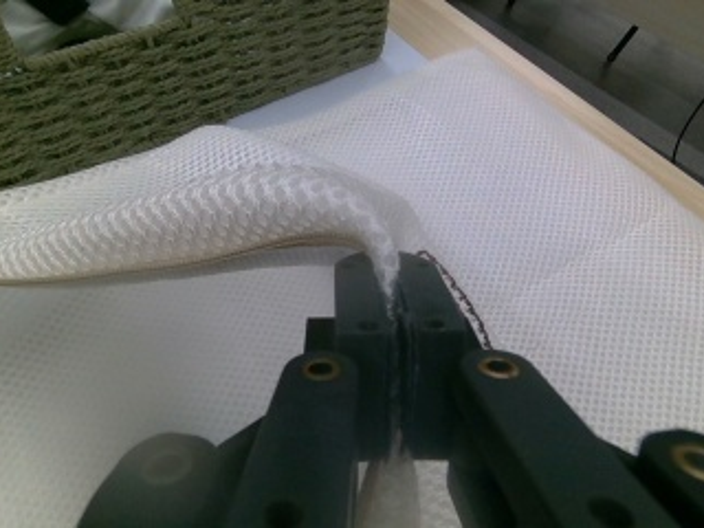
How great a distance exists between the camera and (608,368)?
9.08 inches

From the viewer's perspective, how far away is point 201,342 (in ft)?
0.725

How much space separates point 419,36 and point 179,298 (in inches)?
12.50

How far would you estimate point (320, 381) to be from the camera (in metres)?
0.068

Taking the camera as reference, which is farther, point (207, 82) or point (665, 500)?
point (207, 82)

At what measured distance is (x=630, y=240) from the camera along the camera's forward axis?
0.272 meters

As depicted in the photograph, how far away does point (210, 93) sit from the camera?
0.970 feet

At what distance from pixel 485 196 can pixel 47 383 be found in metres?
0.246

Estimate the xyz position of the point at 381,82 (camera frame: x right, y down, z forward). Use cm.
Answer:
(2.2, -13.3, 34.9)

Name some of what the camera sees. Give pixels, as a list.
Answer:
- mesh bag (207, 210)

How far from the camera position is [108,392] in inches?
8.11

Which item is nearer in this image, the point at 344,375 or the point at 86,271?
the point at 344,375

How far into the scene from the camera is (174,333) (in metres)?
0.223

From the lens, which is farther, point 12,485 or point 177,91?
point 177,91

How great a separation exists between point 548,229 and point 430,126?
0.329 feet

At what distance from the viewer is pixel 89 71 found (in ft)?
0.800

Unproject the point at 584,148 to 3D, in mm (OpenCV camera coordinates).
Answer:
(149, -74, 310)

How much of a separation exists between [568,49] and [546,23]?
0.156 metres
